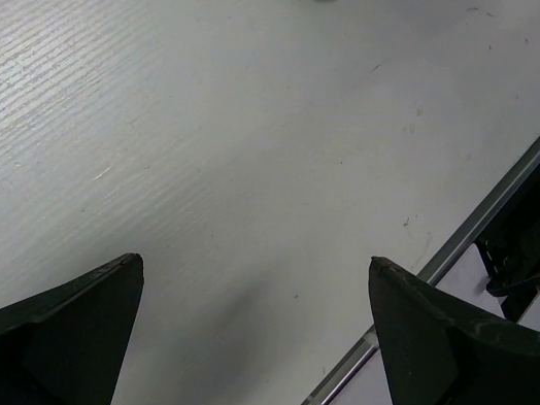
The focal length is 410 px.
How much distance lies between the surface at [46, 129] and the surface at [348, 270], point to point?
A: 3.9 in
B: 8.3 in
B
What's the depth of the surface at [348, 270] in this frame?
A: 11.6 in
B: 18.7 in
A
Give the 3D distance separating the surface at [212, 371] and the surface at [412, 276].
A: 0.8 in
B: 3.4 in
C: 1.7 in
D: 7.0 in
D
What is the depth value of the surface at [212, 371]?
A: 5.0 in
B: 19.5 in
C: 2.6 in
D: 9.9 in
D
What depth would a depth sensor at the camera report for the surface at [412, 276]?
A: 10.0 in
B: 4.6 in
B
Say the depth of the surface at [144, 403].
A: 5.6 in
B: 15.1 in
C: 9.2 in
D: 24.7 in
C
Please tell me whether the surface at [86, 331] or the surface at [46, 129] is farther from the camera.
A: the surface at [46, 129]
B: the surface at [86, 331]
A
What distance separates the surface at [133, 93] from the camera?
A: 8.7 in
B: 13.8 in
A
